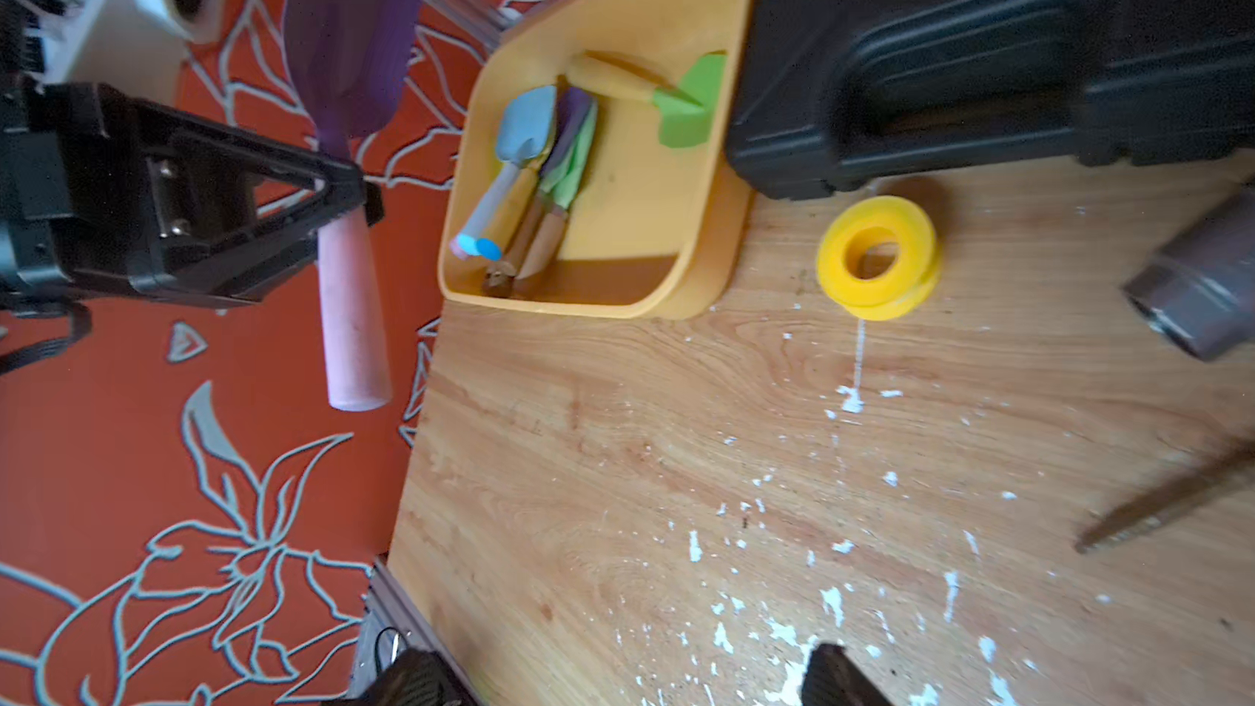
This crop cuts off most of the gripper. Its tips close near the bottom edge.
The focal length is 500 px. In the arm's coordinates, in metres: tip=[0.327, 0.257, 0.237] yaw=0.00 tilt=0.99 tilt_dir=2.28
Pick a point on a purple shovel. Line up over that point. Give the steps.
Purple shovel: at (351, 84)
Going straight down, the gripper lands at: (934, 576)
Gap right in the picture ~ -0.165 m
Gap up in the picture ~ 0.213 m
Picture right, in the arm's axes = (cos(yaw), sin(yaw)) = (cos(0.00), sin(0.00)) = (1.000, 0.000)
Picture up, in the arm's axes = (-sin(yaw), cos(yaw)) = (0.000, 1.000)
Move = gap right * picture right + gap up * picture up = -0.165 * (1.000, 0.000) + 0.213 * (0.000, 1.000) = (-0.165, 0.213) m
Target = tip + move = (0.327, 0.257) + (-0.165, 0.213) = (0.162, 0.470) m
Length of the move = sqrt((-0.165)**2 + 0.213**2) = 0.269 m
Already lined up (within 0.02 m)? 0.269 >= 0.02, so no
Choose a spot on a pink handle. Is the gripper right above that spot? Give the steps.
Pink handle: at (351, 257)
Going straight down, the gripper lands at: (934, 576)
Gap right in the picture ~ -0.176 m
Gap up in the picture ~ 0.137 m
Picture right, in the arm's axes = (cos(yaw), sin(yaw)) = (cos(0.00), sin(0.00)) = (1.000, 0.000)
Picture up, in the arm's axes = (-sin(yaw), cos(yaw)) = (0.000, 1.000)
Move = gap right * picture right + gap up * picture up = -0.176 * (1.000, 0.000) + 0.137 * (0.000, 1.000) = (-0.176, 0.137) m
Target = tip + move = (0.327, 0.257) + (-0.176, 0.137) = (0.151, 0.394) m
Length of the move = sqrt((-0.176)**2 + 0.137**2) = 0.223 m
Lined up (within 0.02 m)? 0.223 >= 0.02, so no
